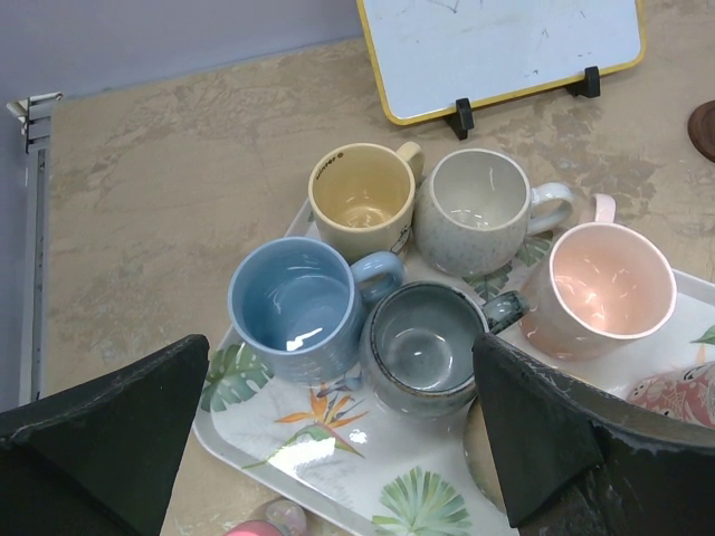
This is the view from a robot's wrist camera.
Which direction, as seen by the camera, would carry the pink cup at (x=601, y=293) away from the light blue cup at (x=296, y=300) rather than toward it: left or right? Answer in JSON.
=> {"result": "right"}
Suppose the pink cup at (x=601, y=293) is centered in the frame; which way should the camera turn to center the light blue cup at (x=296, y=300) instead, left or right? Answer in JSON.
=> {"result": "left"}
